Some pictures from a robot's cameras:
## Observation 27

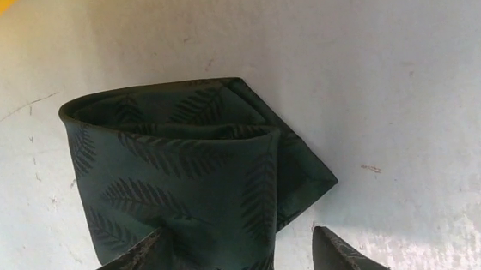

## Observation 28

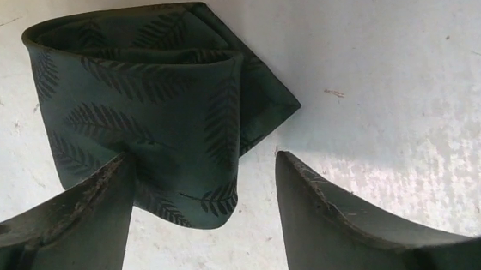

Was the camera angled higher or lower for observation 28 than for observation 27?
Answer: Lower
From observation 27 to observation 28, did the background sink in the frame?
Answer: No
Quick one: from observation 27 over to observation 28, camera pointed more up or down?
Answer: Down
